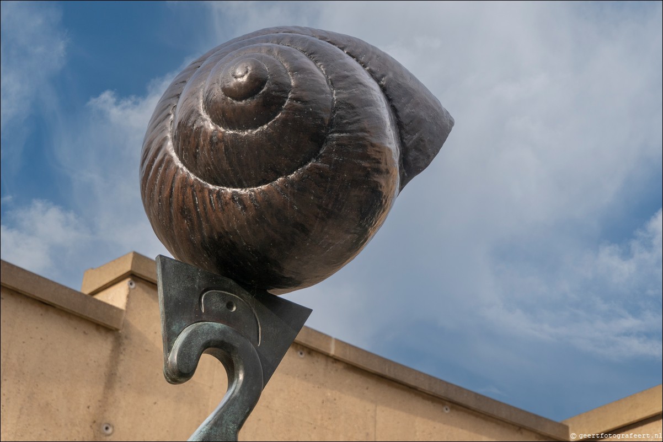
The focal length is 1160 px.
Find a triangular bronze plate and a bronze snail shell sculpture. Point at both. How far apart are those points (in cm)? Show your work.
Triangular bronze plate: at (226, 310), depth ≈ 365.9 cm
Bronze snail shell sculpture: at (285, 154), depth ≈ 350.1 cm
Difference across the image ≈ 51.8 cm
Depth difference = 365.9 − 350.1 = 15.8 cm
Total distance = √(difference across the image² + depth difference²) = √(51.8² + 15.8²) = 54.2 cm
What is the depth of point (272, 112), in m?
3.512
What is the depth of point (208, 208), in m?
3.586
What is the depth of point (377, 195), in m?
3.623
